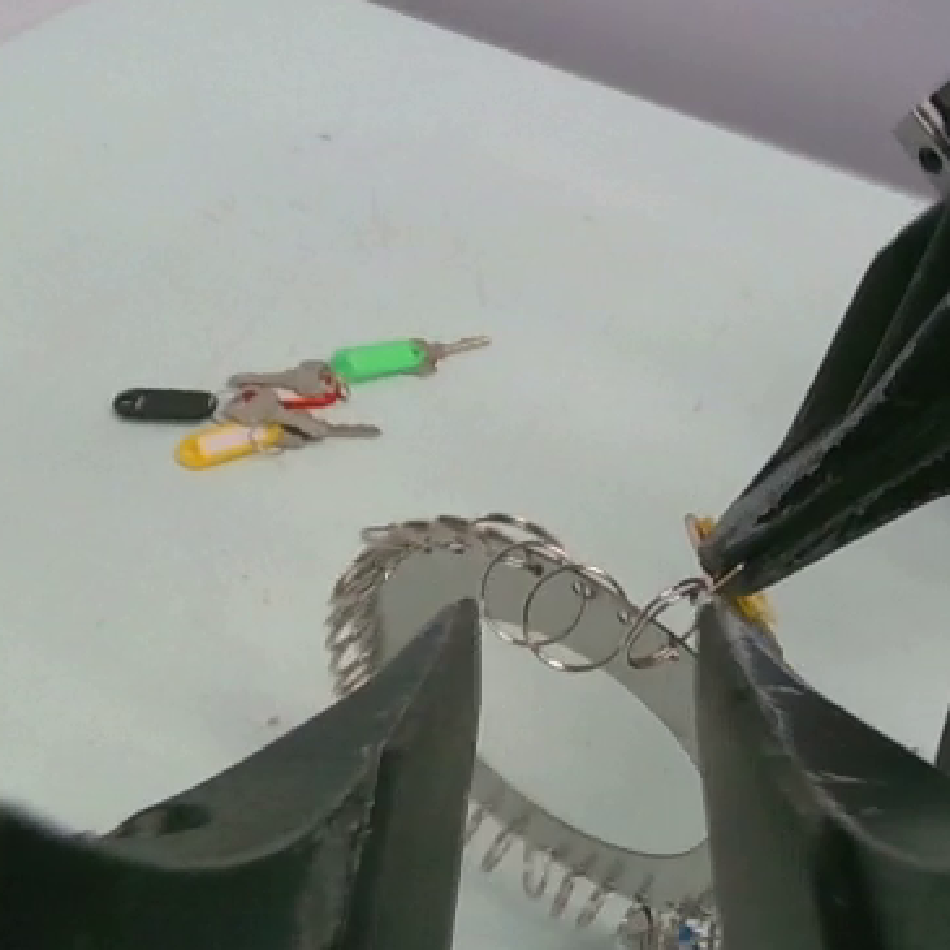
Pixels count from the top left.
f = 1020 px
**Question:** In a photo editor, should I drag the green-headed key at [381, 360] right or left to bring it horizontally closer to the yellow plastic tag at [225, 443]?
**Answer:** left

**Question:** Dragging a cursor across the photo from the right edge to the left edge, which would it pass first, the yellow plastic tag at [225, 443] or the green-headed key at [381, 360]?
**Answer:** the green-headed key

